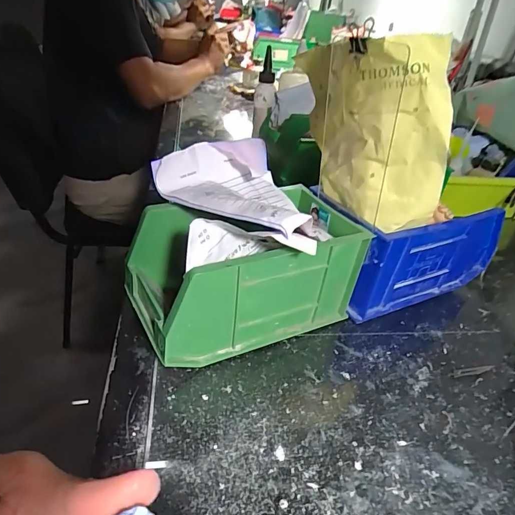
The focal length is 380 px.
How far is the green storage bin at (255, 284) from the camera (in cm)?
31.5
